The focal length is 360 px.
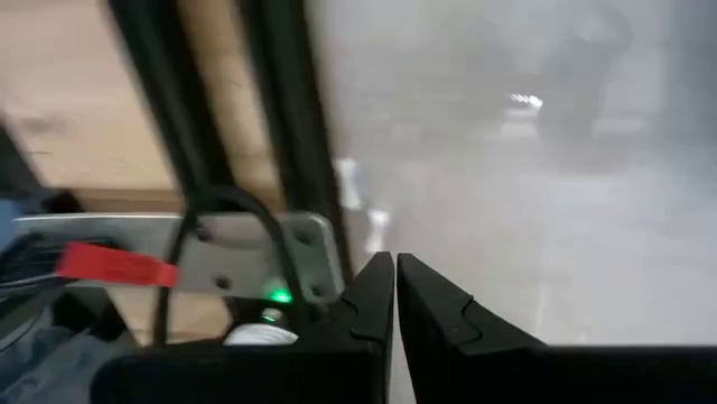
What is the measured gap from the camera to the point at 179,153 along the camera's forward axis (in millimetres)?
167

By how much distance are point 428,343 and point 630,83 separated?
12.2 cm

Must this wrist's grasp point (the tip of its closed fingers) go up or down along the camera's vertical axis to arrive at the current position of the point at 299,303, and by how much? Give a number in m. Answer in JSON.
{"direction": "down", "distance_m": 0.031}

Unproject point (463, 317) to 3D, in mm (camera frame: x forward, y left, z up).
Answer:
(67, -19, -21)

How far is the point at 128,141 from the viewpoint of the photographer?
19.2 centimetres

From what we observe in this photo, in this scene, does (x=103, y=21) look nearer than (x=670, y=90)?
No

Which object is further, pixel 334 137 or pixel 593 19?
pixel 334 137

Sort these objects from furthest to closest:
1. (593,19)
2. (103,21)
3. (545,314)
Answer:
1. (545,314)
2. (103,21)
3. (593,19)

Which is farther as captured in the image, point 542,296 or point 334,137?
point 542,296

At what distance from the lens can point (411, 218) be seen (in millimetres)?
176

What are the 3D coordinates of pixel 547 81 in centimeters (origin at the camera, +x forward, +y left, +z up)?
(13.3, -6.9, 4.6)

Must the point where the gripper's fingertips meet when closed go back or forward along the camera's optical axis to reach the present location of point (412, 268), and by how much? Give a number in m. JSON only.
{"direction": "back", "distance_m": 0.017}

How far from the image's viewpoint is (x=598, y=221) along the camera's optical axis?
6.19 inches

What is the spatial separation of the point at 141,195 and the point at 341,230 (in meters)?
0.124

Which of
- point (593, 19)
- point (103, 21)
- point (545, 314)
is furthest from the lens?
point (545, 314)

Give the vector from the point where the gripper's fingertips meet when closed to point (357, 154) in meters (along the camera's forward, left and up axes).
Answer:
(0.055, 0.012, 0.042)

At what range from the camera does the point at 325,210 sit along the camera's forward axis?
163 millimetres

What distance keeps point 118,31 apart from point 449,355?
17.1 centimetres

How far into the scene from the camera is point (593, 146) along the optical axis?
142 mm

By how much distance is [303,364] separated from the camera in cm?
3.5

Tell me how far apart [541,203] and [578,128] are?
3.5cm

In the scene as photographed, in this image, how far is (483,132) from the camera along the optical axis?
14.8 cm

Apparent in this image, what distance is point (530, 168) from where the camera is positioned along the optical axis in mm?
152

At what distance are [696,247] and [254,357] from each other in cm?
19.4

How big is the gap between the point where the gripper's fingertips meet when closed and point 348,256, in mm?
83

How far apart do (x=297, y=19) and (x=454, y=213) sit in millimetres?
105

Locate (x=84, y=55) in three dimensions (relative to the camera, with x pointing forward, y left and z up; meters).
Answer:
(0.172, 0.133, 0.072)
